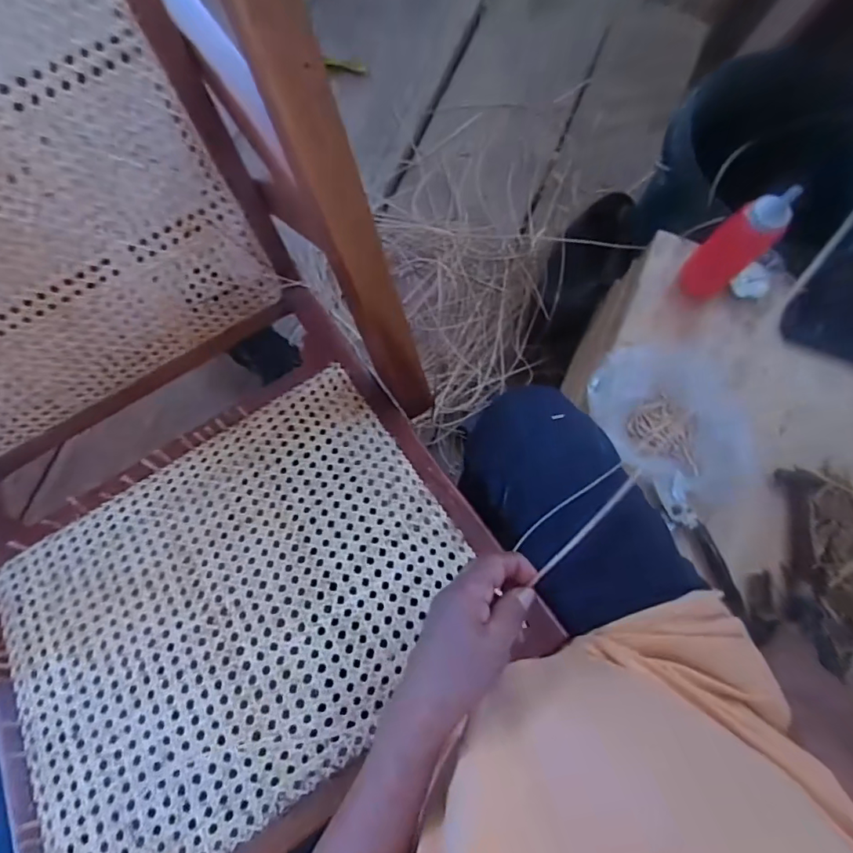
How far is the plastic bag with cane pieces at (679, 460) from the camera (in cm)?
61.4
